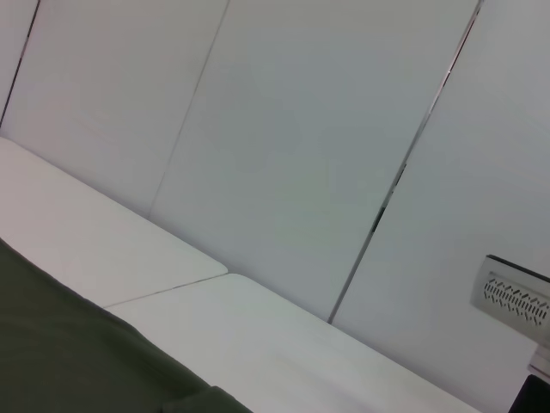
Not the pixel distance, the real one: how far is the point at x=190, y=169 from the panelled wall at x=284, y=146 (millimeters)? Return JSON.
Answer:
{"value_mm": 175}
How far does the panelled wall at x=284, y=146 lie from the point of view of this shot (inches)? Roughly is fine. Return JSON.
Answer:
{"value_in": 33}
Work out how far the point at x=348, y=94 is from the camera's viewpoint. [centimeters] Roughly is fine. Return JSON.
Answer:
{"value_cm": 80}
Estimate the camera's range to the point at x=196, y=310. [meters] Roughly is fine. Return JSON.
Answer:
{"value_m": 0.67}
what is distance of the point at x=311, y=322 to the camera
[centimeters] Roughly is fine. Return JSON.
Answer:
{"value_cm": 79}
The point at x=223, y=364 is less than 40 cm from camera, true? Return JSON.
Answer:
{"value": false}
